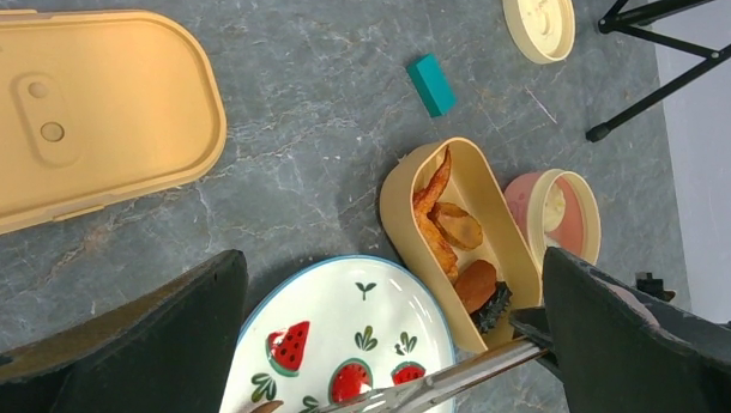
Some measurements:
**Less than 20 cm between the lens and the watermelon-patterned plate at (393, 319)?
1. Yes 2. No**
2

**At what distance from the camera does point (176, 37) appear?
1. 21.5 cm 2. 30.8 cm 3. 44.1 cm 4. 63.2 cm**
2

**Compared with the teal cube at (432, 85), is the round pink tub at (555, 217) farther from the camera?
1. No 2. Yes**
2

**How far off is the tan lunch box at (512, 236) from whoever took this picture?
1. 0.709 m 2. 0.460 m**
2

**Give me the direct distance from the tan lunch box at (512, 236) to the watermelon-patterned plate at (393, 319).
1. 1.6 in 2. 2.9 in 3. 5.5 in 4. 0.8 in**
3

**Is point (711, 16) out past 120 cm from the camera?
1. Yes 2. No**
2

